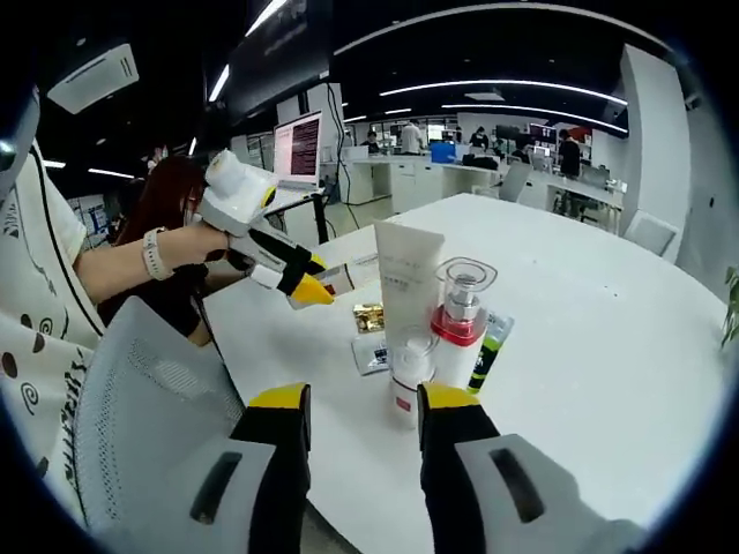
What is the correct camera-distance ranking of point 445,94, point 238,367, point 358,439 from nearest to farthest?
point 358,439 → point 238,367 → point 445,94

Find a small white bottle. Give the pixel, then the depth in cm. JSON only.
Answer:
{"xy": [408, 379], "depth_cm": 16.9}

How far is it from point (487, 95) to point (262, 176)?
19.326 ft

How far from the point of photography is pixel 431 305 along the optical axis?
0.591 feet

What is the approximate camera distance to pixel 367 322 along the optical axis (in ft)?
1.20

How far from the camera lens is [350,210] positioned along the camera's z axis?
3303mm

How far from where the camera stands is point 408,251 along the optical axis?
176mm

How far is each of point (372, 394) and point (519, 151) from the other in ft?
14.13

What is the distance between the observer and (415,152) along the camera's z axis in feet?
12.78

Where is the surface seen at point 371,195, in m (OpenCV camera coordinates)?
(0.078, -1.278, 3.659)

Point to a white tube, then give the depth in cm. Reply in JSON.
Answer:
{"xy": [407, 283], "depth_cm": 18.6}

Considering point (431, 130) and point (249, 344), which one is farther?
point (431, 130)

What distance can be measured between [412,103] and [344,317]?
5690mm

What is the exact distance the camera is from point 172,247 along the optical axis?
20.9 centimetres

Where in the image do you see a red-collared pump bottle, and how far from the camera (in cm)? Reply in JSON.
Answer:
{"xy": [460, 323], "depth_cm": 16.0}

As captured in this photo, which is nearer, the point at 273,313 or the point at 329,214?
the point at 273,313

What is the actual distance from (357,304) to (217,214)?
0.27 meters

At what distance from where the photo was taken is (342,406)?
24.5 centimetres

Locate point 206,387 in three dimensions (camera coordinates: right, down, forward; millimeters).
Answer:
(-215, 148, 253)

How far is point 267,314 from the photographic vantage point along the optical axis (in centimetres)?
40.7
